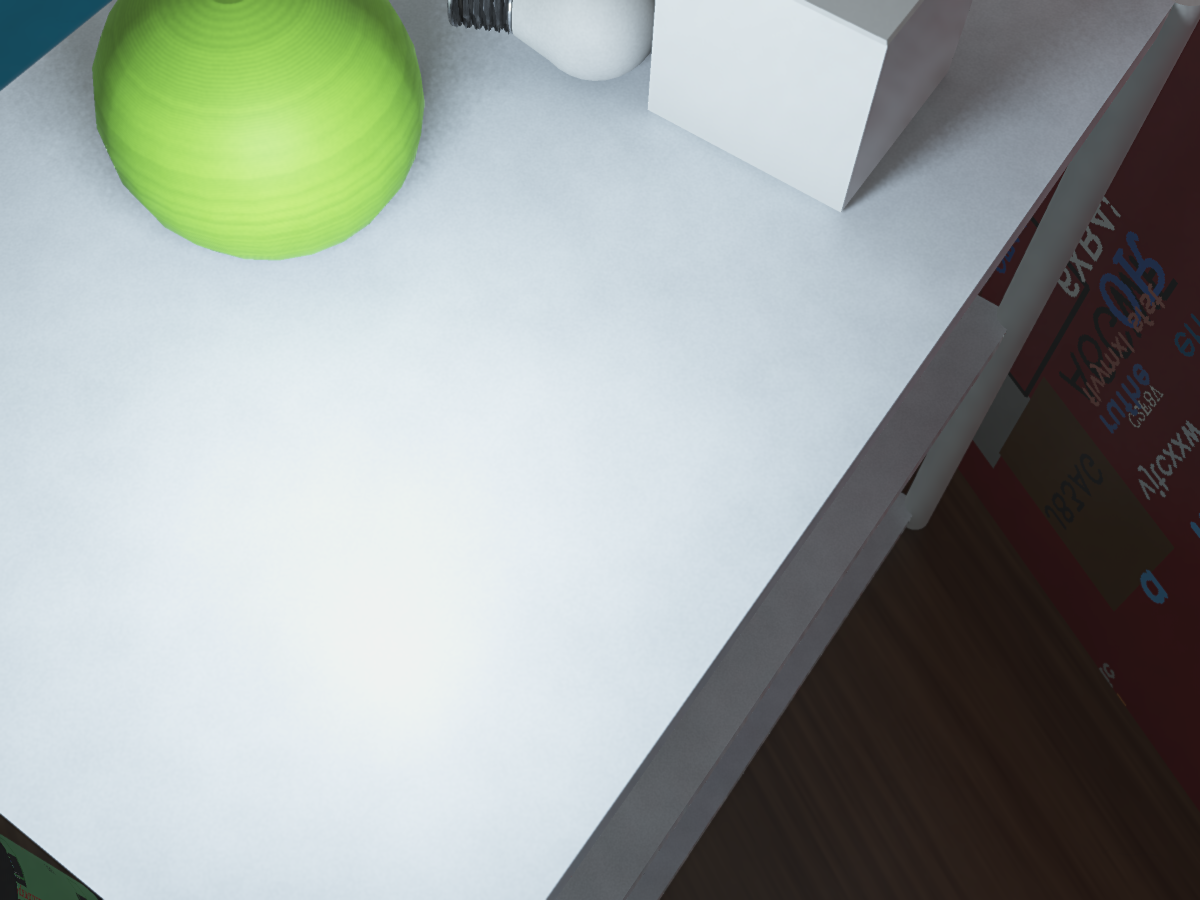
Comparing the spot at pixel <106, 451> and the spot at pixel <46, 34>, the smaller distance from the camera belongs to the spot at pixel <106, 451>.
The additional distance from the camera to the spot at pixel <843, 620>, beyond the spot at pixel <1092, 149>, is 218 millimeters.
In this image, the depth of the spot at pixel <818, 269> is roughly 338 millimeters.
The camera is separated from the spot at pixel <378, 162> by 301 millimeters.
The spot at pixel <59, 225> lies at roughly 340 millimeters from the camera.
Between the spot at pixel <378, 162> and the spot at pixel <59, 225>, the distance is 94 millimeters.
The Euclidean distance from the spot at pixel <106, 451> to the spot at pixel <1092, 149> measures 316 millimeters.
